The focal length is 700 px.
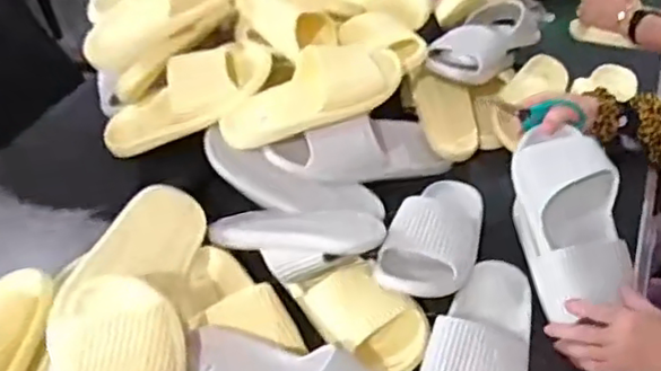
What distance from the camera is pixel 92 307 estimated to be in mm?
721

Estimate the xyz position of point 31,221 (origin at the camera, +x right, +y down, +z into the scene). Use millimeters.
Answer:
(-376, 54, 1033)

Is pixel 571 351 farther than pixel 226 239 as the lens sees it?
No

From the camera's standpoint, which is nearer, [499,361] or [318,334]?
[499,361]

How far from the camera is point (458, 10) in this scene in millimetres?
1161

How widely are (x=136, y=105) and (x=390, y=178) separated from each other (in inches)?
13.78

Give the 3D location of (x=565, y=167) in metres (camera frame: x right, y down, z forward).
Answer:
(0.294, -0.026, 0.844)

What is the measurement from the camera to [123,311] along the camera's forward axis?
0.71 meters

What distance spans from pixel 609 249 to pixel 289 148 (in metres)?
0.43

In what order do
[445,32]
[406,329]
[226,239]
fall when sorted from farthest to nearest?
[445,32] → [226,239] → [406,329]

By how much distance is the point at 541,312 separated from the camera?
2.578 ft

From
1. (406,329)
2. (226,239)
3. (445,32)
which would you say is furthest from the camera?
(445,32)

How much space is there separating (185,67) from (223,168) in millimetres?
143

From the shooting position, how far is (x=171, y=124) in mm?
1023

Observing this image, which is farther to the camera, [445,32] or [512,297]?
[445,32]

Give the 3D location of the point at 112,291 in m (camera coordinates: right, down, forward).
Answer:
(-0.200, 0.105, 0.729)

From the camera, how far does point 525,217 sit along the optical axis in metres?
0.84

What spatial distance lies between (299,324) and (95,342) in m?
0.21

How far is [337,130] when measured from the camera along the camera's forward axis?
37.39 inches

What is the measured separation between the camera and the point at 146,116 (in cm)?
103.1

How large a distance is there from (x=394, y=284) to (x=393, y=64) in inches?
12.99

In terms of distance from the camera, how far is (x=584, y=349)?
0.71m

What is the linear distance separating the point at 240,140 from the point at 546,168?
392 millimetres
